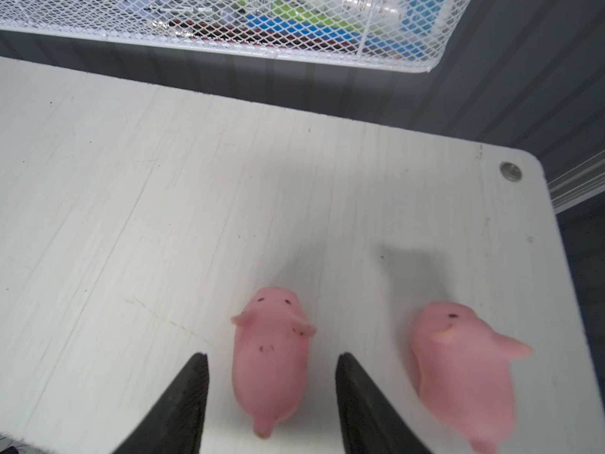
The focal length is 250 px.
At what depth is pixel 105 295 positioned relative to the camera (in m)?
0.117

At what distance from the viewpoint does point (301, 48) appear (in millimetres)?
197

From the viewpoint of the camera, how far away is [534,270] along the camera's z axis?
14.8cm

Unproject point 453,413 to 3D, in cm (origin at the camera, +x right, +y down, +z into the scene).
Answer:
(5.3, 6.2, 10.0)

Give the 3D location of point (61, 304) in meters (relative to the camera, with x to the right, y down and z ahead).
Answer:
(-0.120, 0.036, 0.113)

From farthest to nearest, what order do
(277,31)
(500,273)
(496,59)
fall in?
(496,59) → (277,31) → (500,273)

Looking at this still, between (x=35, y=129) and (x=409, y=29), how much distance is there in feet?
0.896

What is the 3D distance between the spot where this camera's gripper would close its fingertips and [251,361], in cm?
0.7

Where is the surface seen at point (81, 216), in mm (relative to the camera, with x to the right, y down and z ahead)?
(-127, -5, 131)

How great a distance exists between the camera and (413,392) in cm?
11.9

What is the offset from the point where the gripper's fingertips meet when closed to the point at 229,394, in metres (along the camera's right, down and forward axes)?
(-0.020, 0.020, 0.015)

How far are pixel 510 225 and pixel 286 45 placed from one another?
18.8 centimetres

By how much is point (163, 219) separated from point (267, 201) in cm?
6.0

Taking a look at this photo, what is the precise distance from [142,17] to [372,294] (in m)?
0.257

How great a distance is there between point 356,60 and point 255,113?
0.300 ft

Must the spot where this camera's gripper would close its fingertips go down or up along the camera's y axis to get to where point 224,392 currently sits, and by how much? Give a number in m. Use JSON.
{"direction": "down", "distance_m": 0.019}

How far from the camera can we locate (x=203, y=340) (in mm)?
116

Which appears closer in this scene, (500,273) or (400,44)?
(500,273)

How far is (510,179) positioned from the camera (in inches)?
6.72

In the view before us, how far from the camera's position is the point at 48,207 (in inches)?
5.16

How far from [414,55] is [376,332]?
0.622 ft

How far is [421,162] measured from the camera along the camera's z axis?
170 mm

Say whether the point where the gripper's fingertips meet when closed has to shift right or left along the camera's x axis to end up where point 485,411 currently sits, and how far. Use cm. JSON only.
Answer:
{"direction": "right", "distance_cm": 7.4}

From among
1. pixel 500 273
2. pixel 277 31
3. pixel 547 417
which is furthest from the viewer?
pixel 277 31

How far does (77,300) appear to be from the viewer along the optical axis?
11.5 cm

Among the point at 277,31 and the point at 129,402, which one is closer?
the point at 129,402
